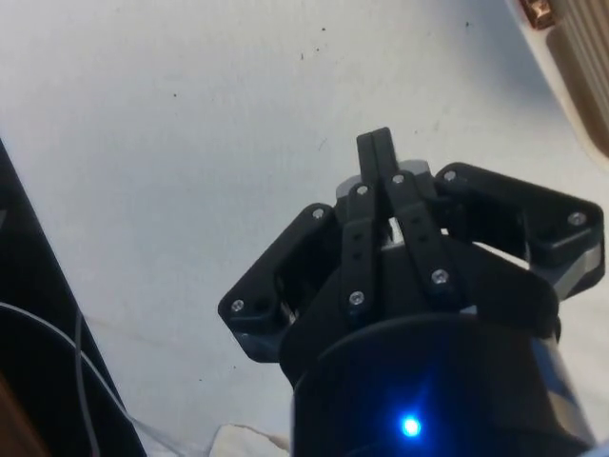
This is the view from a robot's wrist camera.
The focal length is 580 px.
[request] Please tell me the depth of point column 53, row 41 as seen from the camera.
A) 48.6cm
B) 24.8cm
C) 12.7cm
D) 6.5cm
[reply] A
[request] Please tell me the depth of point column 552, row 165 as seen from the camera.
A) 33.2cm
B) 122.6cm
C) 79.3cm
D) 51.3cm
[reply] D
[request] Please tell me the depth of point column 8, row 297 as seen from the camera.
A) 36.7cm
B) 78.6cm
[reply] B
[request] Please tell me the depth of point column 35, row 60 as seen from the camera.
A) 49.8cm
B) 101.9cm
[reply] A
